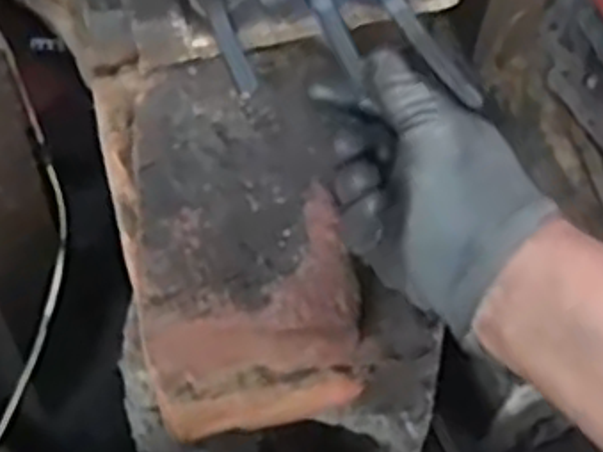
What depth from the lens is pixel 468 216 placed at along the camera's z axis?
43.8 cm

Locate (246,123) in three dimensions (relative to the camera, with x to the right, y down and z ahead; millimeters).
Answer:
(-30, -56, 553)

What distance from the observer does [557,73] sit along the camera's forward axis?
71.9 cm

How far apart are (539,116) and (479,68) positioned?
5.5 cm

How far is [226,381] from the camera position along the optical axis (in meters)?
0.532

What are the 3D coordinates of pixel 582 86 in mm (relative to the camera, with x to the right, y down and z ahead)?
(193, -97, 711)

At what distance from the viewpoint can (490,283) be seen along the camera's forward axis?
44.1cm

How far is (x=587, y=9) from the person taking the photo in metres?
0.748

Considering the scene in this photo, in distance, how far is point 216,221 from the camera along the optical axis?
528 mm

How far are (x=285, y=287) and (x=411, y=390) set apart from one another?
127 millimetres

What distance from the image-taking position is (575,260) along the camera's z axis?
0.418 meters

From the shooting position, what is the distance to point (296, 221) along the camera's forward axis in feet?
1.745

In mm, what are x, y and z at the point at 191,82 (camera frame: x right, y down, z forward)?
(-62, -81, 568)

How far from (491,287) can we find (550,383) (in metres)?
0.046

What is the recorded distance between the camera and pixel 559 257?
421 millimetres
